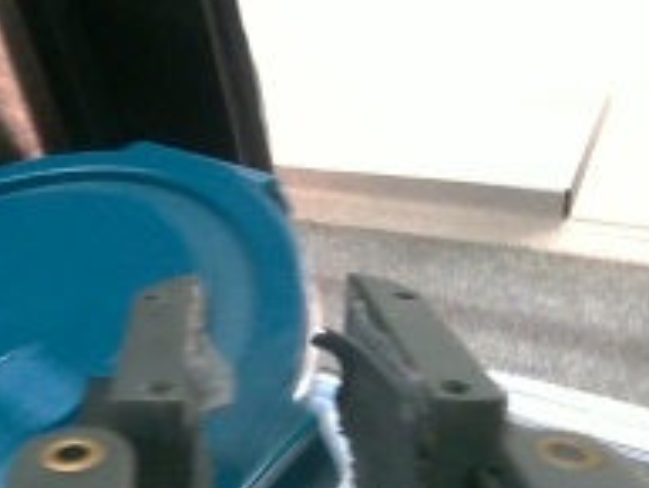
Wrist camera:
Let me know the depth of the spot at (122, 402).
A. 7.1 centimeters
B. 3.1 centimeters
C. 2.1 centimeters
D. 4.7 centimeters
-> A
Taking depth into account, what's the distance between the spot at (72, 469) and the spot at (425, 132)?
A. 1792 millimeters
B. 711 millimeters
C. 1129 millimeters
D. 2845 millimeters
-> A
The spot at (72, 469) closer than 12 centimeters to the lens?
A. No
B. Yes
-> B
